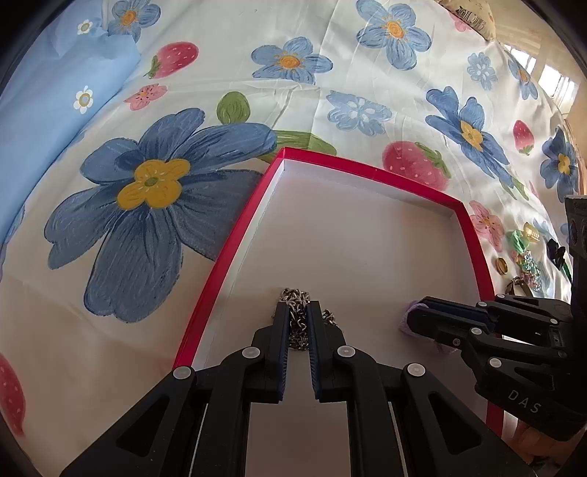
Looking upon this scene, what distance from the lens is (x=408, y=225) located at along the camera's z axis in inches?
8.06

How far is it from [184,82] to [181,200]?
0.28 m

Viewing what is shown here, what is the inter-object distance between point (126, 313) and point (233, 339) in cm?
8.2

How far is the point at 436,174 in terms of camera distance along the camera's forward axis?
0.26 meters

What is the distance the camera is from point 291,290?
15.0cm

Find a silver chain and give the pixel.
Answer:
[295, 295]

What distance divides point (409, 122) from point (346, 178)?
0.757 ft

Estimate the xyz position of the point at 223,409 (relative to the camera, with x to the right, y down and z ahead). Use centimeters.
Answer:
(-2.1, 4.6, 5.1)

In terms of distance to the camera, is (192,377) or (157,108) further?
(157,108)

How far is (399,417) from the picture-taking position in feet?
0.18

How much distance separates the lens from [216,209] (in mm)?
181

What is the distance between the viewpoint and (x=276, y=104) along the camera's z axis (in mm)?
278

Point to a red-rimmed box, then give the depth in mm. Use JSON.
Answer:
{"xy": [234, 249], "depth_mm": 144}

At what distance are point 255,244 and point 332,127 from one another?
22.7 centimetres

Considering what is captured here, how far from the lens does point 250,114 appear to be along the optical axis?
265 millimetres

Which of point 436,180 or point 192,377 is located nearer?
point 192,377

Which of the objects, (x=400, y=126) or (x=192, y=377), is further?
(x=400, y=126)

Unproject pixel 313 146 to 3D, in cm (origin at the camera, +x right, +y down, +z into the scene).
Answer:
(2.0, -13.1, 26.0)

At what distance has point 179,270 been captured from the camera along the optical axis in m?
0.15
